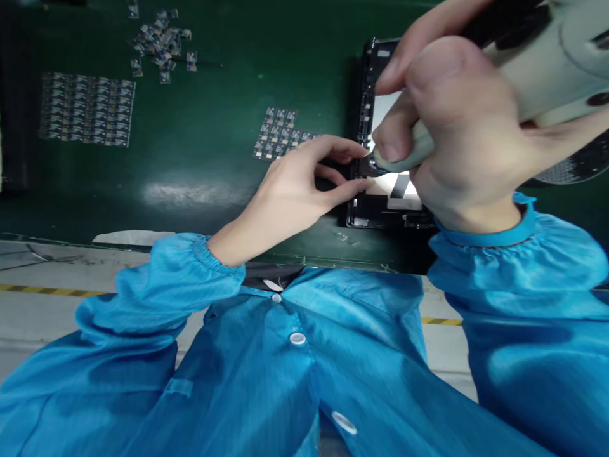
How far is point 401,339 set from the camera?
35.2 cm

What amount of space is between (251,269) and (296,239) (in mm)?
214

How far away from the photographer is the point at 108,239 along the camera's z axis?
0.21 meters

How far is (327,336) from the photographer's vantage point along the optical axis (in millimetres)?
291

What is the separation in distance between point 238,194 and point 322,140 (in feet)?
0.38

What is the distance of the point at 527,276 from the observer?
175 millimetres

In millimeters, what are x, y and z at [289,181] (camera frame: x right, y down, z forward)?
(-13, -52, 163)

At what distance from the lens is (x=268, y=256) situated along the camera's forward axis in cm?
24.2

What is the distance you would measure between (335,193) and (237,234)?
102 millimetres

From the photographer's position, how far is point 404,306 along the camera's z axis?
405 millimetres

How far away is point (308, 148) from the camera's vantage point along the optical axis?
0.16 metres

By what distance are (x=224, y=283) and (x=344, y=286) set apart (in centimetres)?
27.0

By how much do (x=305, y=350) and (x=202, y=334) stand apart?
15.8 cm

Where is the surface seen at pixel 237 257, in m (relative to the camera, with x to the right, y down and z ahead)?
(-0.062, 0.036, 0.176)

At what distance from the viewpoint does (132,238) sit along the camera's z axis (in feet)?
0.69

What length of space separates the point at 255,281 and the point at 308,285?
0.11 m

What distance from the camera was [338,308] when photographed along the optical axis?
0.35m

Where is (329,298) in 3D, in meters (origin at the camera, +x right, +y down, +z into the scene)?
(0.040, 0.162, 0.359)
